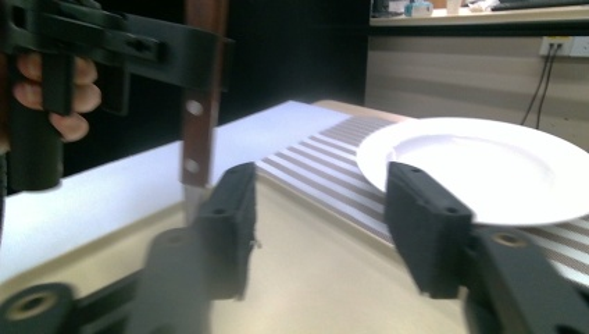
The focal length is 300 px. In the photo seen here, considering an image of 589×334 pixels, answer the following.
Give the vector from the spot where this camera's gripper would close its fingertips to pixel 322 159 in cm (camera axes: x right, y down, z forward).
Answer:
(3.0, -1.9, 28.6)

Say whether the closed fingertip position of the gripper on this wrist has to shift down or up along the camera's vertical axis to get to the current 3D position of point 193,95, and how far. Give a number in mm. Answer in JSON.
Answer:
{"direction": "up", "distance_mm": 39}

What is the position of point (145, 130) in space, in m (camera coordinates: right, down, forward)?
(-0.355, -0.090, 0.720)

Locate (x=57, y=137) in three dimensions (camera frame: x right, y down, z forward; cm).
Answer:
(-15.5, -2.0, 19.6)

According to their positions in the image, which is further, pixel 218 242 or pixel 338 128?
pixel 338 128

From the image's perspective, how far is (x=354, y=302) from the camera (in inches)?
8.13

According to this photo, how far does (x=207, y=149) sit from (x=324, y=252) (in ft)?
0.499

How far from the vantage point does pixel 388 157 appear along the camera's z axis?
13.40 inches

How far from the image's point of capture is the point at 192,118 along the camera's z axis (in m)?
0.130

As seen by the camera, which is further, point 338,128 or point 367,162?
point 338,128

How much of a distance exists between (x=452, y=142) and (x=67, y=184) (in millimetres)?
503

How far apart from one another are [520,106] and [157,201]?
142.8 centimetres

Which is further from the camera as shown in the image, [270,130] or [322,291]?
[270,130]

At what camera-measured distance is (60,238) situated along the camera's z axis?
30.4 cm

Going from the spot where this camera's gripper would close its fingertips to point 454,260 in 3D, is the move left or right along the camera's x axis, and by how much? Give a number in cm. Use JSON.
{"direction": "right", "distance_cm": 2.9}

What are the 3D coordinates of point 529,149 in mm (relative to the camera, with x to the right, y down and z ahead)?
(246, -19, 310)

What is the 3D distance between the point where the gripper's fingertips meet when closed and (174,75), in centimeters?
7.4

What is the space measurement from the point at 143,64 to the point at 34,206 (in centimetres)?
35.3

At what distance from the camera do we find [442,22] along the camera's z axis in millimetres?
1205

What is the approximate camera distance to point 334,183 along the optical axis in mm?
346

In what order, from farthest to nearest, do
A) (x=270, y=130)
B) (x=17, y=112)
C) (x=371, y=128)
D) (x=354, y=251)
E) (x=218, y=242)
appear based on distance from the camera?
(x=270, y=130), (x=371, y=128), (x=354, y=251), (x=17, y=112), (x=218, y=242)

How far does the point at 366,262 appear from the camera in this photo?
0.236 meters

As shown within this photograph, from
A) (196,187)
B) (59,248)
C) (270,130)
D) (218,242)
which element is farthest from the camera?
(270,130)

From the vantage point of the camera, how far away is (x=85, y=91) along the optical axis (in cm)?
18.7

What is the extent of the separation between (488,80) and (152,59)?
58.99 inches

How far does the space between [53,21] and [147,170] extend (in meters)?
0.336

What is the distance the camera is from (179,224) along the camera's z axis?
0.306 meters
